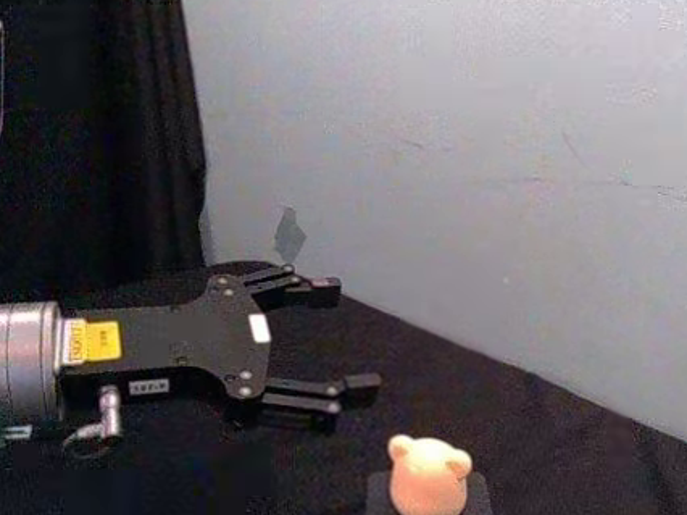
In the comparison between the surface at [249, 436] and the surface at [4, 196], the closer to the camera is the surface at [249, 436].
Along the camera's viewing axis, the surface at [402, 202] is 25.0 in out.
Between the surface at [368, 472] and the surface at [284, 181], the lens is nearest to the surface at [368, 472].
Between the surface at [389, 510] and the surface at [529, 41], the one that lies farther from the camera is the surface at [529, 41].
